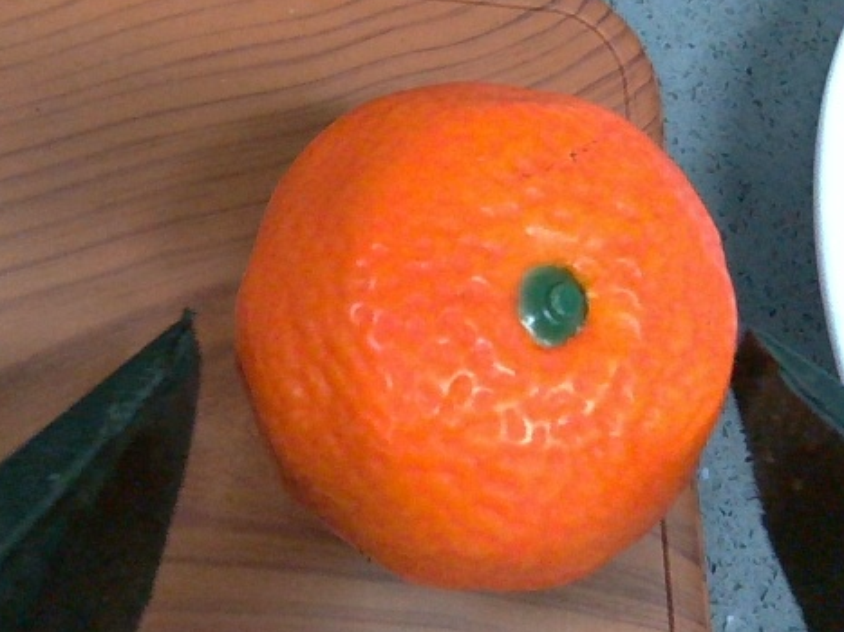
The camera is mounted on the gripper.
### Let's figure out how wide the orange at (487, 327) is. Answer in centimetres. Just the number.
6.2

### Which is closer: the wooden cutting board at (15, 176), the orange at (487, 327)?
orange

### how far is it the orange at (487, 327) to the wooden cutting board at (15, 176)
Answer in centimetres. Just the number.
10.3

